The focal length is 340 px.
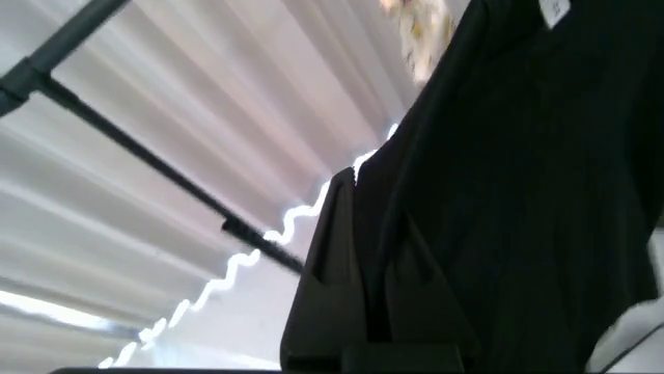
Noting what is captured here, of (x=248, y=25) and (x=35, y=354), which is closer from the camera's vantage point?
(x=248, y=25)

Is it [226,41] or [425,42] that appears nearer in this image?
[425,42]

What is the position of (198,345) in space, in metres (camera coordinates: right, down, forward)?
(-0.596, 0.702, 1.498)

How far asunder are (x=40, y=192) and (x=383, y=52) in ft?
4.287

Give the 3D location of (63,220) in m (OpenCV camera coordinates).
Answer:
(-0.970, 0.116, 1.203)

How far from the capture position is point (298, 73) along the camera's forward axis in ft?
4.039

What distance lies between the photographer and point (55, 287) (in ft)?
4.412

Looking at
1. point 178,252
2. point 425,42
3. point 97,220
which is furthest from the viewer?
point 178,252

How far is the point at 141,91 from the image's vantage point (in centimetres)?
105.7

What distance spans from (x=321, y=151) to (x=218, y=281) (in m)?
0.817

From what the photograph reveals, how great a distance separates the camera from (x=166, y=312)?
167.6 cm

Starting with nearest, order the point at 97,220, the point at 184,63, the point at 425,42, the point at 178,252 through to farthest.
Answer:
the point at 425,42, the point at 184,63, the point at 97,220, the point at 178,252

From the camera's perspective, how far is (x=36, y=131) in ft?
3.294

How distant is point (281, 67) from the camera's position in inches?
46.88

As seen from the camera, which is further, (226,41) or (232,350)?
(232,350)

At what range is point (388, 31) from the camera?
1.244m

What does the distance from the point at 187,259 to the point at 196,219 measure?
0.233m

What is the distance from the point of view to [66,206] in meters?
1.172

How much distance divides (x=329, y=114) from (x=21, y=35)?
96.6cm

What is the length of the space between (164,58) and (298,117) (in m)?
0.509

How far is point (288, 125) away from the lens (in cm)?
134.7

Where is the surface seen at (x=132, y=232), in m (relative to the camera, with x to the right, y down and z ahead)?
(-0.801, 0.175, 1.342)

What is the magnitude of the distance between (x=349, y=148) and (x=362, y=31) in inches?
19.90
